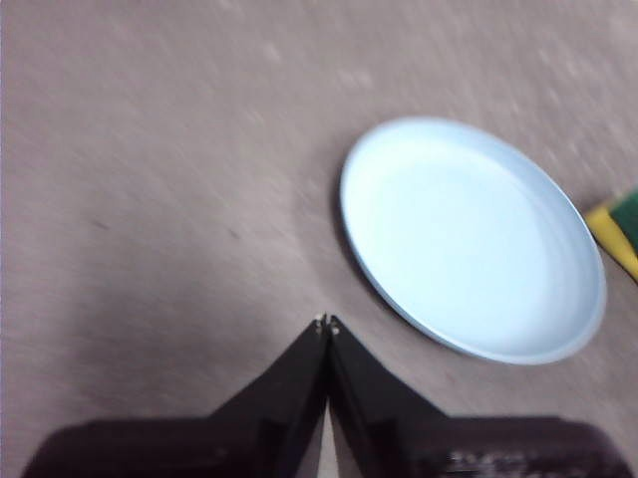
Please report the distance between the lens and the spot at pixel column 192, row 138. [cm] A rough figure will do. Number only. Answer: 31
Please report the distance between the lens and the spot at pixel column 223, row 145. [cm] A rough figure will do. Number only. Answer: 31
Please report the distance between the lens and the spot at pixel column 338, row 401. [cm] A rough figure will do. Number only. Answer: 10
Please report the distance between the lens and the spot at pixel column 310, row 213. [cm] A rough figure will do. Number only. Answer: 31
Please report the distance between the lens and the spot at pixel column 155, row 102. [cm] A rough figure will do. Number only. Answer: 32
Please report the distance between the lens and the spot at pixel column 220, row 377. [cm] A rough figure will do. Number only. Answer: 23
